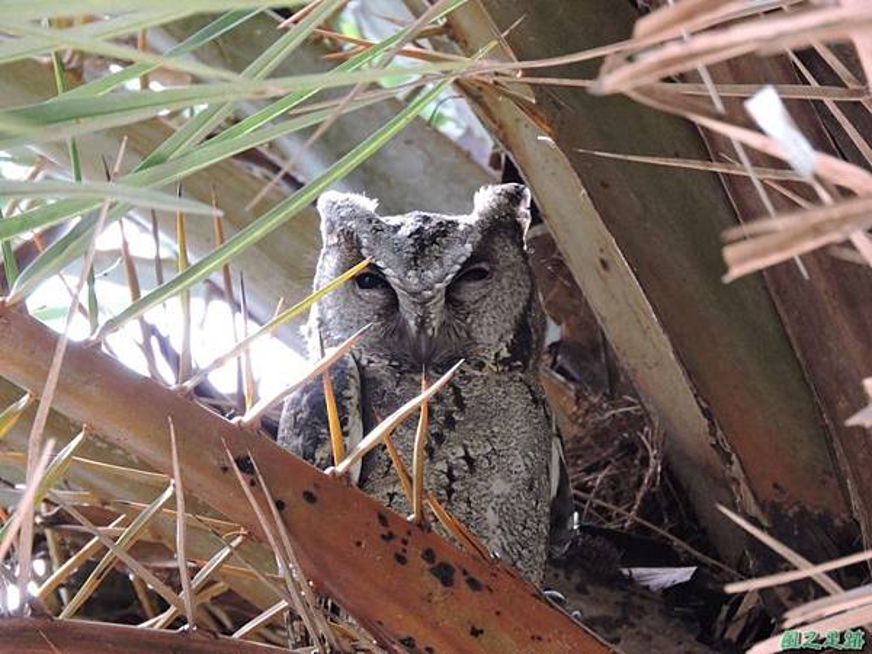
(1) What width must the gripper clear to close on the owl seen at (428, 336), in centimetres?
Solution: 10.6 centimeters
